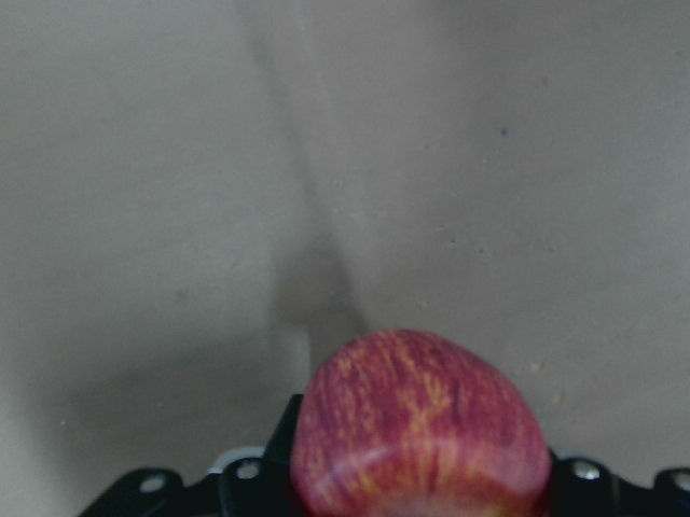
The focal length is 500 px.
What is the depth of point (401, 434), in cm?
10.4
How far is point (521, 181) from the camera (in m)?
0.146
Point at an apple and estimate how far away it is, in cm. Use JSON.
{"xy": [413, 430], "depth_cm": 10.4}
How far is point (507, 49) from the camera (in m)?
0.139
